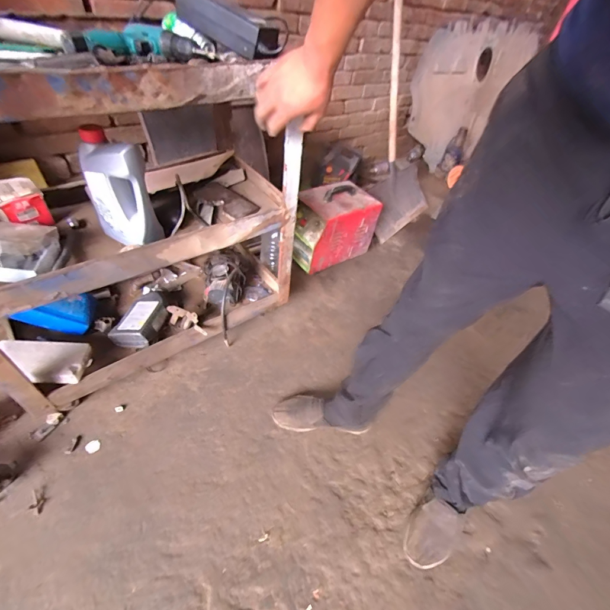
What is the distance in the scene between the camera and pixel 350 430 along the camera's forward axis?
3.012 ft

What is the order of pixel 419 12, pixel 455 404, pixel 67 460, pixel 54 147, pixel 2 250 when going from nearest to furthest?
pixel 2 250 < pixel 67 460 < pixel 54 147 < pixel 455 404 < pixel 419 12

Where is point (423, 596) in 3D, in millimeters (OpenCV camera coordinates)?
(254, 627, 732)

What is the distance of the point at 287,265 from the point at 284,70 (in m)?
0.523

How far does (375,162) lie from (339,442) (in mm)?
1821

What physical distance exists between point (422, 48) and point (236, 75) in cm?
187.5

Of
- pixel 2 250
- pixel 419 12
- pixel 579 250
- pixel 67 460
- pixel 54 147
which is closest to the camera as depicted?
pixel 579 250

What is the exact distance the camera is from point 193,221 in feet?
2.777

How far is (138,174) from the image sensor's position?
2.083 ft

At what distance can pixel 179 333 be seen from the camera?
0.932 m

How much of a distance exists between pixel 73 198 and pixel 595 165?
1.130 m

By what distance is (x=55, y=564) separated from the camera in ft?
2.139

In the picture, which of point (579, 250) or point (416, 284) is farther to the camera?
point (416, 284)

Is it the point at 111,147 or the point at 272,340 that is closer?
the point at 111,147

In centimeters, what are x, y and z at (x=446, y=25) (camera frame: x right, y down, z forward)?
(81.8, -161.1, 197.3)

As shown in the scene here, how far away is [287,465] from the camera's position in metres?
0.862

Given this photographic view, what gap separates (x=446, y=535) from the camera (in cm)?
78.0

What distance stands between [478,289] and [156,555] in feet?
2.639

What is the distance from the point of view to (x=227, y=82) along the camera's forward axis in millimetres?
590

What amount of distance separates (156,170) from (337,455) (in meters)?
0.879

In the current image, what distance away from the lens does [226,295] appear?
1.022 metres

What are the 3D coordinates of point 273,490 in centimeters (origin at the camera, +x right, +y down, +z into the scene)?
(-7.6, 44.4, 81.9)

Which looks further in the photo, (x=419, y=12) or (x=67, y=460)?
(x=419, y=12)
